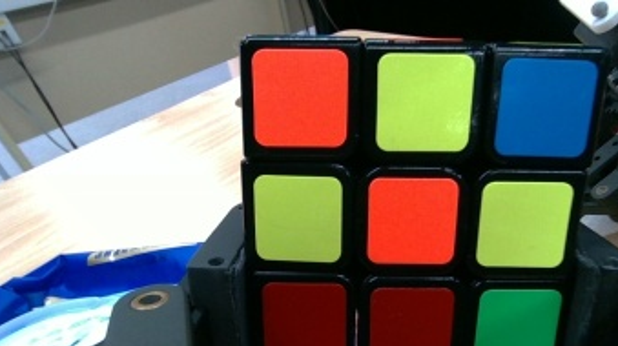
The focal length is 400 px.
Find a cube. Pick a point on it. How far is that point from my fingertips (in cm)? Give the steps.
Where the fingertips would meet: at (386, 225), depth ≈ 11.2 cm
Cube: at (411, 210), depth ≈ 7.2 cm
Forward = object depth - fingertip depth = 7.2 - 11.2 = -4.0 cm
Right of the fingertips ≈ 0.1 cm
Down from the fingertips ≈ -0.3 cm
Straight-line distance = √(forward² + right² + down²) = √((-4.0)² + 0.1² + (-0.3)²) = 4.0 cm
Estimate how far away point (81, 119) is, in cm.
132.3
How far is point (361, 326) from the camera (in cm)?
7.9
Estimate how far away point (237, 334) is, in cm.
7.4
